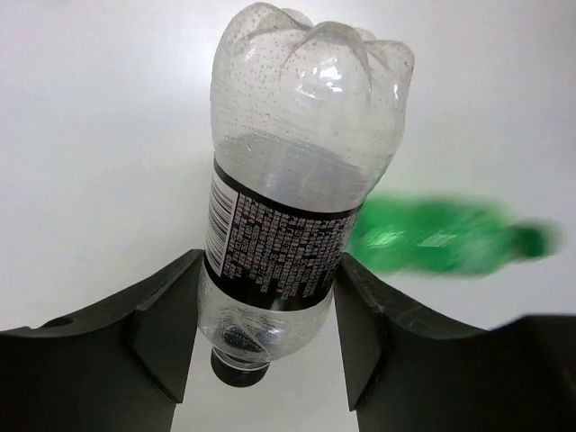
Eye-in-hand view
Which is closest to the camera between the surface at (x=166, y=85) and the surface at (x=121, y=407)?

the surface at (x=121, y=407)

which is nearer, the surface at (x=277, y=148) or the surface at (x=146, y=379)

the surface at (x=146, y=379)

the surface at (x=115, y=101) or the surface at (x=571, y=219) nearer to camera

the surface at (x=115, y=101)

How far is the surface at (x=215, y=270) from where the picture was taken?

12.2 cm

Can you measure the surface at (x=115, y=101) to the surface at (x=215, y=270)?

21.0 cm

